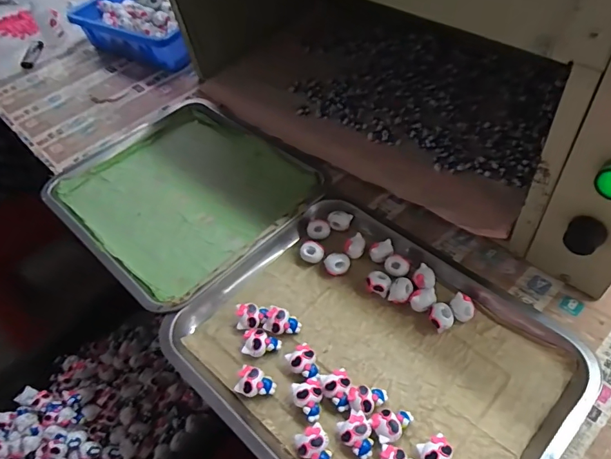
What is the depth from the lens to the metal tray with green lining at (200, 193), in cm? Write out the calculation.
Edge pixels: (104, 267), (264, 138)
True size parallel to the image plane ≈ 27.1 cm
Size in pixels = √((264 − 104)² + (267 − 138)²) = 206 px
Focal length ≈ 440 px
Distance = focal length × true size ÷ size in pixels = 440 × 27.1 ÷ 206 = 57.9 cm
